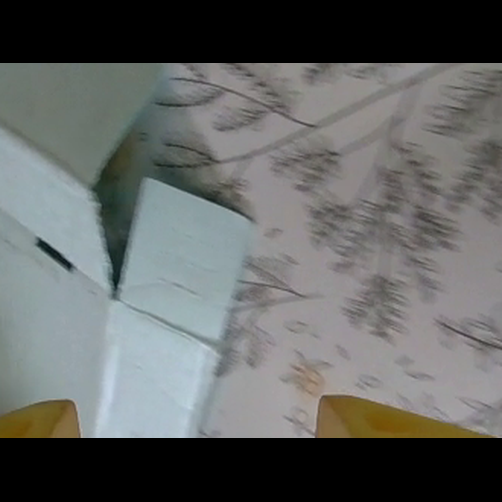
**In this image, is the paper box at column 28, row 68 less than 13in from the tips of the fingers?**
Yes

